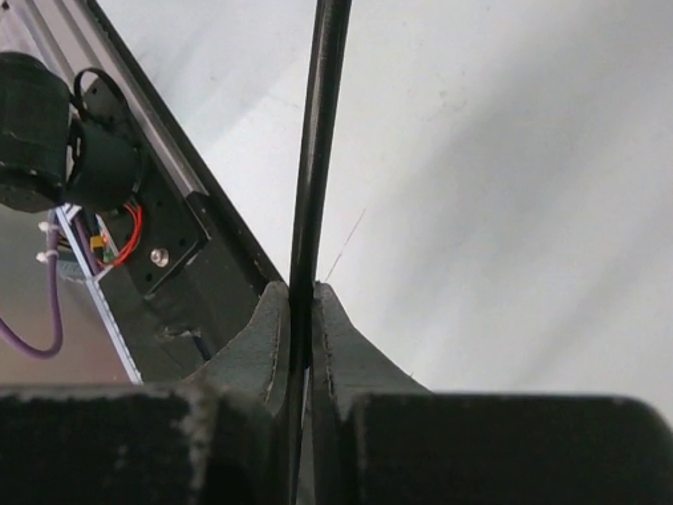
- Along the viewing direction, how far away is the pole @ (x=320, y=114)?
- About 10.6 centimeters.
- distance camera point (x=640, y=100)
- Point (x=640, y=100) sits about 27.2 centimeters away.
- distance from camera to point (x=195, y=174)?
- It's 39.5 centimeters away.
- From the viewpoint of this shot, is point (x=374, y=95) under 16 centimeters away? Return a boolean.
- false
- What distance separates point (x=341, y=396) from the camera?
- It's 7.3 centimeters away.
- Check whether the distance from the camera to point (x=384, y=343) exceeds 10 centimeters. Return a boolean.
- true
